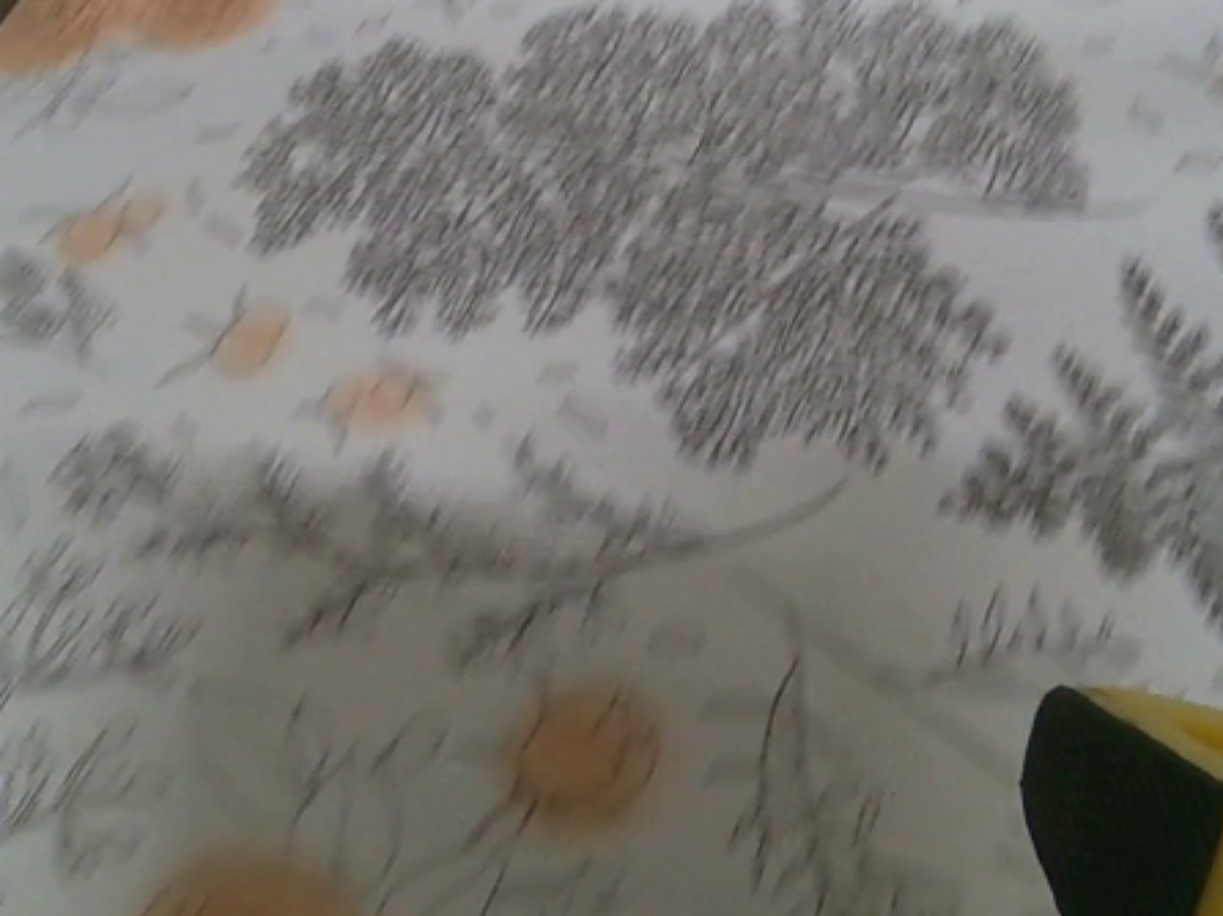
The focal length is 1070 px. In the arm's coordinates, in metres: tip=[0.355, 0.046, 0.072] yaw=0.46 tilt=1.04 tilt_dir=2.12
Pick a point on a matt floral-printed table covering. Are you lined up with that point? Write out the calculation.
Matt floral-printed table covering: at (612, 272)
Going straight down, the gripper lands at: (575, 850)
Offset right in the picture ≈ 0.013 m
Offset up in the picture ≈ 0.093 m
Picture right, in the arm's axes = (cos(yaw), sin(yaw)) = (cos(0.46), sin(0.46)) = (0.896, 0.444)
Picture up, in the arm's axes = (-sin(yaw), cos(yaw)) = (-0.444, 0.896)
Move = offset right × picture right + offset up × picture up = 0.013 × (0.896, 0.444) + 0.093 × (-0.444, 0.896) = (-0.030, 0.089) m
Goal = tip + move = (0.355, 0.046) + (-0.030, 0.089) = (0.325, 0.135) m
Distance to move = √((-0.030)² + 0.089²) = 0.094 m
Lined up (within 0.02 m)? 0.094 ≥ 0.02, so no
